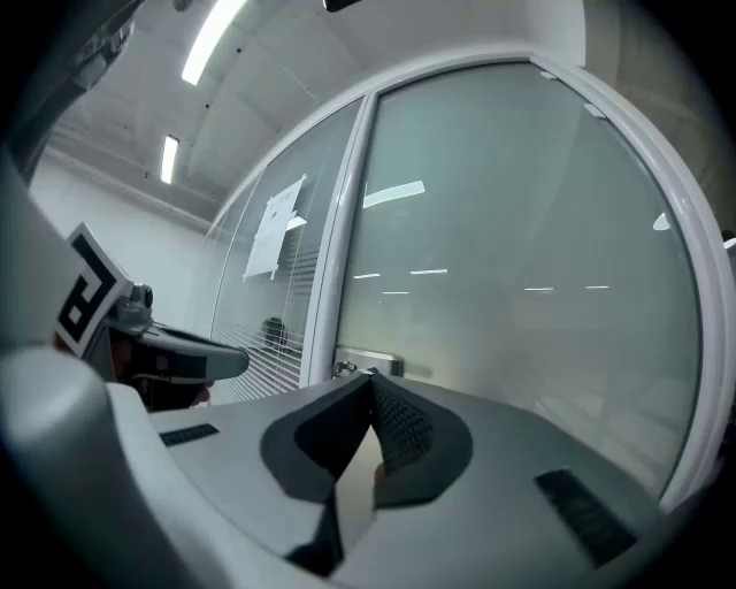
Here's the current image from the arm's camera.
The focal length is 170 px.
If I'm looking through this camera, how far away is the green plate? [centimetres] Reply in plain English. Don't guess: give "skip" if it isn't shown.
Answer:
skip
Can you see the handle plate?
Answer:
yes
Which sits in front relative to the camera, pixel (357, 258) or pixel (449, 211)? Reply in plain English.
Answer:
It looks like pixel (449, 211) is nearer.
